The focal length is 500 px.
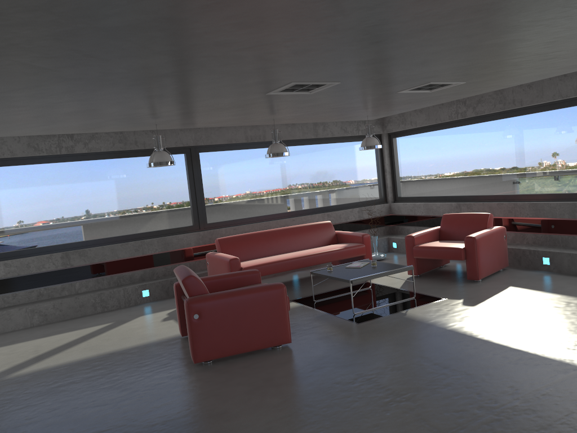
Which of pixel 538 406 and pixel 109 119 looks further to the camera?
pixel 109 119

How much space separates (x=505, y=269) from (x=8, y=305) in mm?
7458

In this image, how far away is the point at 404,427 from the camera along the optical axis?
338 centimetres

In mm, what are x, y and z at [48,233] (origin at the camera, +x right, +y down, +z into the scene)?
(-3699, 256, 7692)

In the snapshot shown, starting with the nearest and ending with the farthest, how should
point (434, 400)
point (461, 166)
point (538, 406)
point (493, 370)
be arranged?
point (538, 406)
point (434, 400)
point (493, 370)
point (461, 166)

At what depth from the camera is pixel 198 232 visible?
8737mm

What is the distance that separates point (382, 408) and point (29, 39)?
3.31m

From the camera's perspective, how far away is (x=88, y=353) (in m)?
5.70

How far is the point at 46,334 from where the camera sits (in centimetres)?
668

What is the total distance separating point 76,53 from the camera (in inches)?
120

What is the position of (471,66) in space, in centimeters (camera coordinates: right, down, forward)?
(178, -146, 486)

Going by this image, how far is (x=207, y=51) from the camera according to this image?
131 inches

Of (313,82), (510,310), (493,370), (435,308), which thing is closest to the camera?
(493,370)

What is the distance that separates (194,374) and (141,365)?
0.73 metres

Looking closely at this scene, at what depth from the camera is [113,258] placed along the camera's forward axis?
8.02 metres

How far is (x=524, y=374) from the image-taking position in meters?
3.99

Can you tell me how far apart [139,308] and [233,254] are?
1.66 meters

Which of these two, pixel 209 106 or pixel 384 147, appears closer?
pixel 209 106

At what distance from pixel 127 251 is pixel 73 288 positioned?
0.97 metres

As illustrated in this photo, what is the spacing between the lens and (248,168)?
366 inches

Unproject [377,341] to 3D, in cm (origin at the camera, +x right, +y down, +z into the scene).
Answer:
(91, 127, 508)

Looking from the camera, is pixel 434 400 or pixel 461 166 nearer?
pixel 434 400

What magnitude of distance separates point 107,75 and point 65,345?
3.78 meters
